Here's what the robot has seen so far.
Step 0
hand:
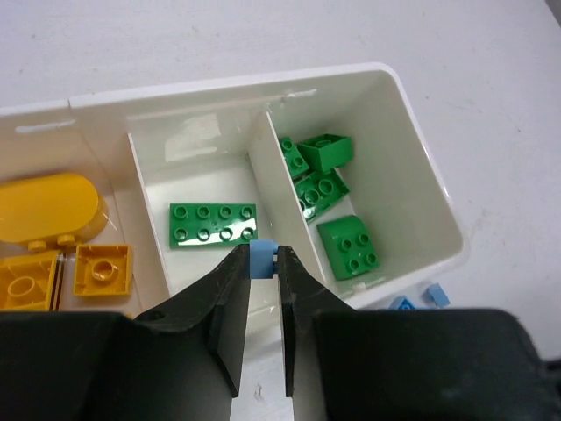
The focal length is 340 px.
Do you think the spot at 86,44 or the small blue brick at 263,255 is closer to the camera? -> The closer one is the small blue brick at 263,255.
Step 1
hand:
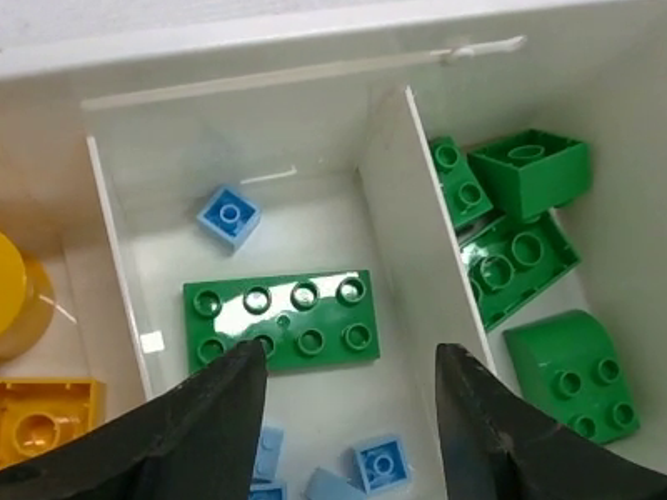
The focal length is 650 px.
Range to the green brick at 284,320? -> About 21.8 cm from the camera.
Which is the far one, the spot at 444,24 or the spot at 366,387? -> My answer is the spot at 366,387.
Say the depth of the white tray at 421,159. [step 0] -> The depth is 22.3 cm.
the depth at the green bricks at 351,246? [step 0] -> 26.1 cm from the camera.
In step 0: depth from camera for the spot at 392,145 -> 24.2 cm from the camera.
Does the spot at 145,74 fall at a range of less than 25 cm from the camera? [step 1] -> Yep.
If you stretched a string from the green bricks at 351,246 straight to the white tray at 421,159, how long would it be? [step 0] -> Straight line: 8.1 cm.
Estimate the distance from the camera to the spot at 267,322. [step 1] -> It's 21.8 cm away.
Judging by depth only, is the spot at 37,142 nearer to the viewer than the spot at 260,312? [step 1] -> Yep.
